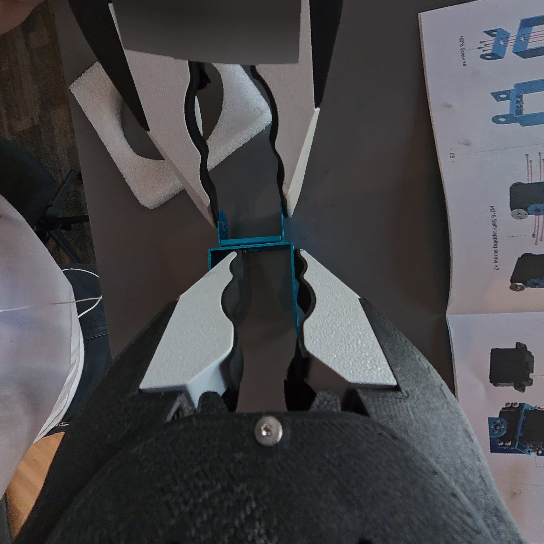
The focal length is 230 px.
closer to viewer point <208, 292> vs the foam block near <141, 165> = point <208, 292>
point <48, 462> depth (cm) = 140.8
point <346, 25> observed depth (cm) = 16.3
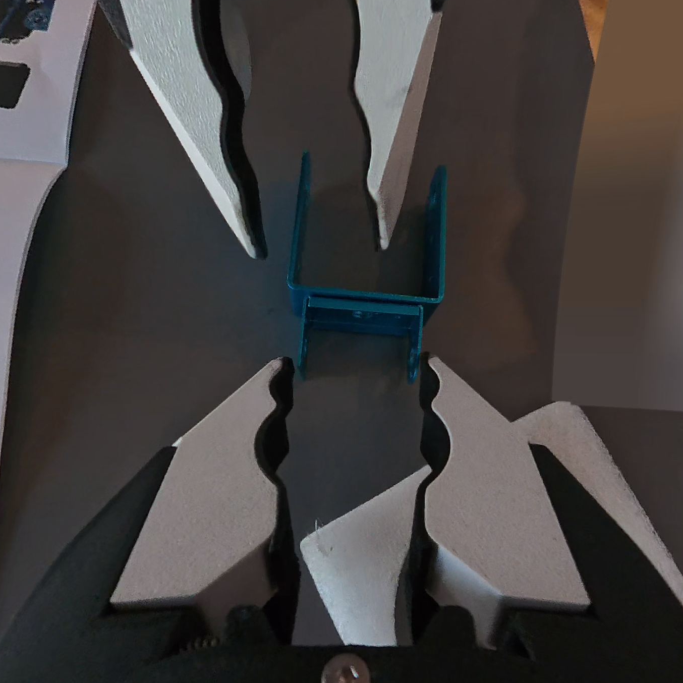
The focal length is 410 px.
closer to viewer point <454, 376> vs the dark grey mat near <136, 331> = point <454, 376>
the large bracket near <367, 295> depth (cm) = 14.6
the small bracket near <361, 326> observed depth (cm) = 16.1
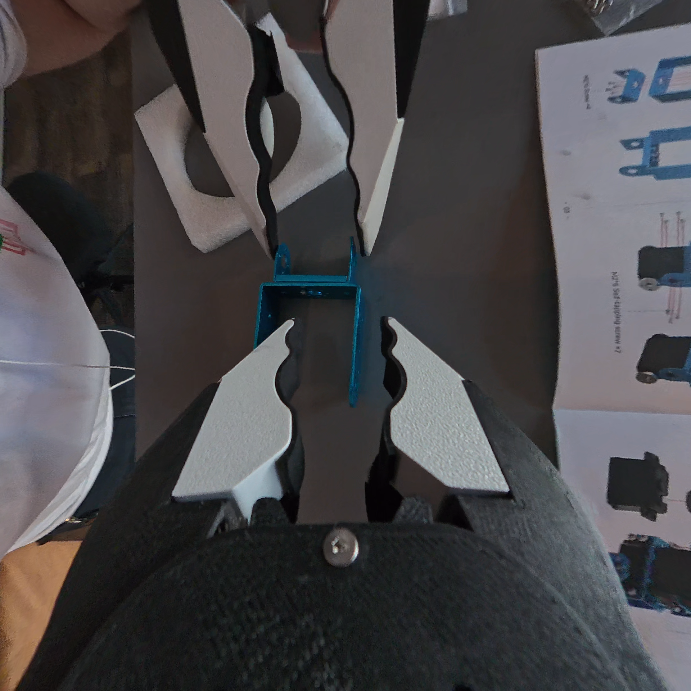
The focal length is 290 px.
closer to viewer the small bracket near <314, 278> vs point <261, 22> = small bracket near <314, 278>
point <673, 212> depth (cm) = 14.0
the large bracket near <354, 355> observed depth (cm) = 14.8
